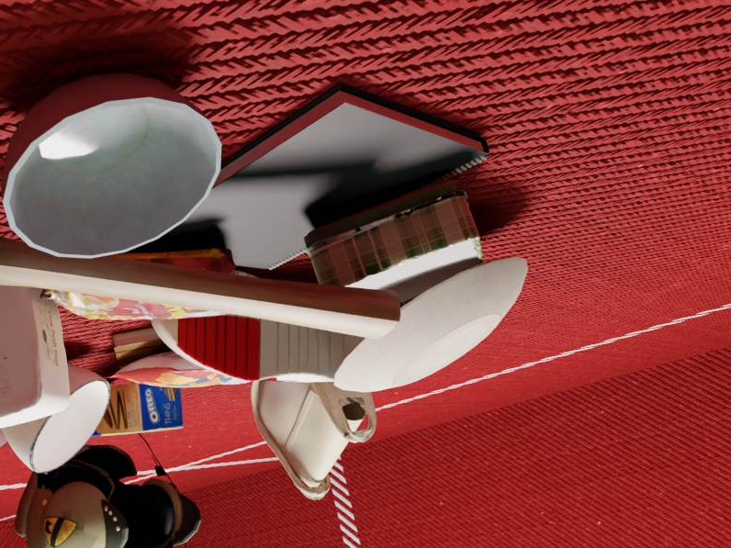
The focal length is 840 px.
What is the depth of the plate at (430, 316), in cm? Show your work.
Endpoints: (340, 388), (526, 260)
Real size ≈ 19.1 cm
Size in pixels = √((526 - 340)² + (388 - 260)²) = 226 px
Distance = focal length · real size / size in pixels = 840 · 19.1 / 226 = 71.0 cm
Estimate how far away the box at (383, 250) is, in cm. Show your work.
Endpoints: (317, 280), (476, 224)
Real size ≈ 13.0 cm
Size in pixels = √((476 - 317)² + (280 - 224)²) = 169 px
Distance = focal length · real size / size in pixels = 840 · 13.0 / 169 = 64.6 cm
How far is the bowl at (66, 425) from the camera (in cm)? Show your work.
Endpoints: (20, 460), (104, 379)
Real size ≈ 12.0 cm
Size in pixels = √((104 - 20)² + (460 - 379)²) = 117 px
Distance = focal length · real size / size in pixels = 840 · 12.0 / 117 = 86.2 cm
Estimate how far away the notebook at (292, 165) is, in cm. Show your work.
Endpoints: (139, 250), (408, 110)
Real size ≈ 20.1 cm
Size in pixels = √((408 - 139)² + (250 - 110)²) = 303 px
Distance = focal length · real size / size in pixels = 840 · 20.1 / 303 = 55.7 cm
